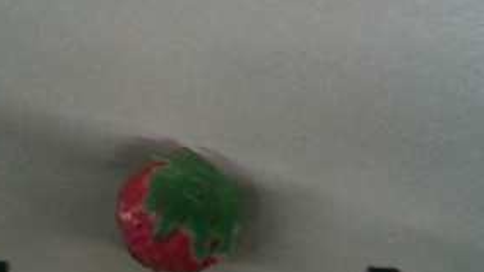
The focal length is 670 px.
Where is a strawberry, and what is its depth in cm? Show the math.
Location: (180, 209)
Edges: (130, 253), (225, 177)
Apparent size = sqrt((225 - 130)^2 + (253 - 177)^2) = 122 px
True size: about 3.1 cm
Depth = focal length * true size / apparent size = 670 * 3.1 / 122 = 17.0 cm
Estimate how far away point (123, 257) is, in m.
0.191
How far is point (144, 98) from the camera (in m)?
0.185
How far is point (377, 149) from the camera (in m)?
0.187
